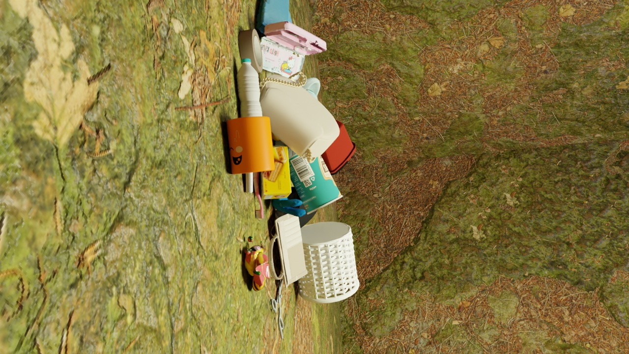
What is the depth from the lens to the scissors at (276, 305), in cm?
107.5
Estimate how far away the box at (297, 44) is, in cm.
115.0
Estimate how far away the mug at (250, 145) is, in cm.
83.1
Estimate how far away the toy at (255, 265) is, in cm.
85.4
